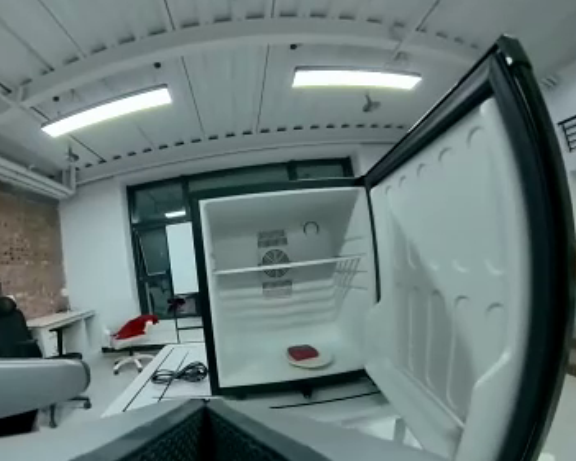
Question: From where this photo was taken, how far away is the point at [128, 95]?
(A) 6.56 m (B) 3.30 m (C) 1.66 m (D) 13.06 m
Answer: C

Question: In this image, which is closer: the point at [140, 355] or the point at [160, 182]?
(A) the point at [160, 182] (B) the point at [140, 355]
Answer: B

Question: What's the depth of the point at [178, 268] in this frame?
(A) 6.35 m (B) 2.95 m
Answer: B

